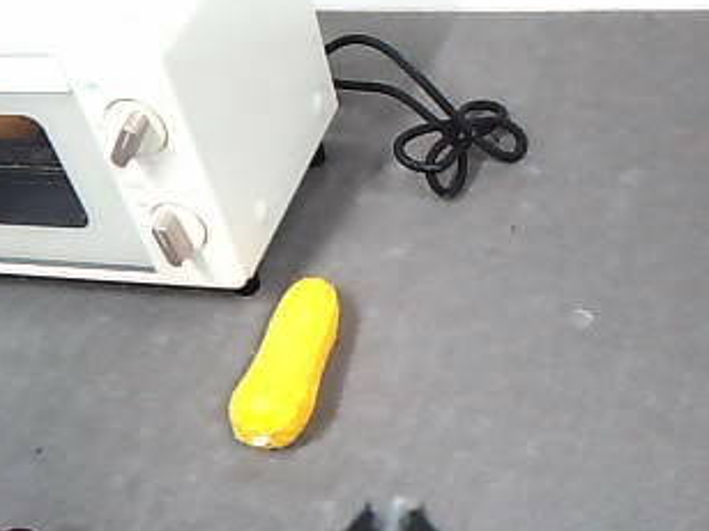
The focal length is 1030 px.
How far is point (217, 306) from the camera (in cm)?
70.5
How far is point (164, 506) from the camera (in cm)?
59.3
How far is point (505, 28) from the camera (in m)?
0.902
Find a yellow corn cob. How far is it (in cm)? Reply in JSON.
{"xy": [275, 398], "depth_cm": 58.8}
